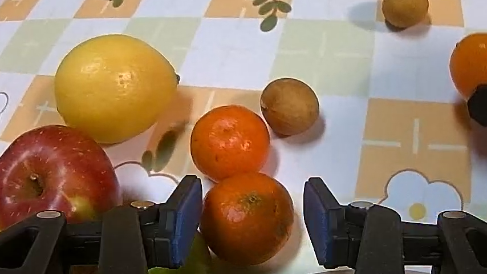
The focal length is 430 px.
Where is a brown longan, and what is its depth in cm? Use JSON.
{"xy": [290, 105], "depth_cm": 19.7}
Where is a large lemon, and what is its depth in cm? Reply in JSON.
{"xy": [115, 87], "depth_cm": 19.7}
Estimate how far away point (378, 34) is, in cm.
24.2
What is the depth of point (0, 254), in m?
0.078
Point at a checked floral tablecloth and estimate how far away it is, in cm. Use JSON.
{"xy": [413, 140], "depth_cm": 19.8}
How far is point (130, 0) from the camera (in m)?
0.306
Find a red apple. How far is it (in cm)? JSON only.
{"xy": [53, 178], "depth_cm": 15.6}
